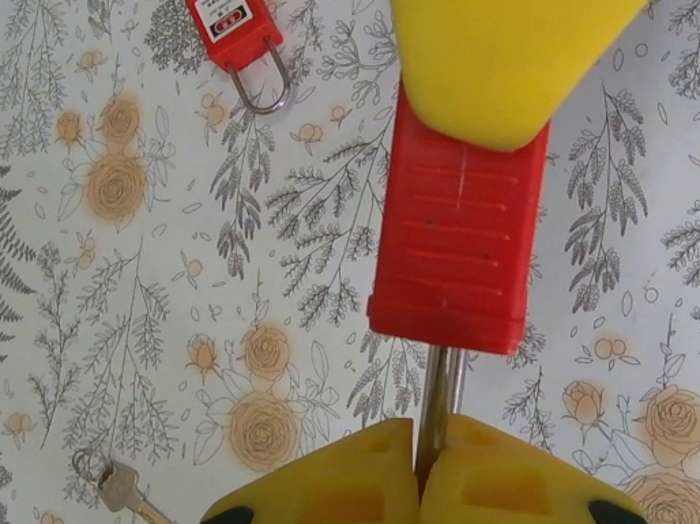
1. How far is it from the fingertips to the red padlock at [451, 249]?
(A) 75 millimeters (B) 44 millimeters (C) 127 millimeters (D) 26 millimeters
B
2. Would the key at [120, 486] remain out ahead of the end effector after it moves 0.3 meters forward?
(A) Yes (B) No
B
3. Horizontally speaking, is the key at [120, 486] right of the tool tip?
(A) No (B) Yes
A
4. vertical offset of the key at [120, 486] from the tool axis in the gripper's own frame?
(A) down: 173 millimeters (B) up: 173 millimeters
A
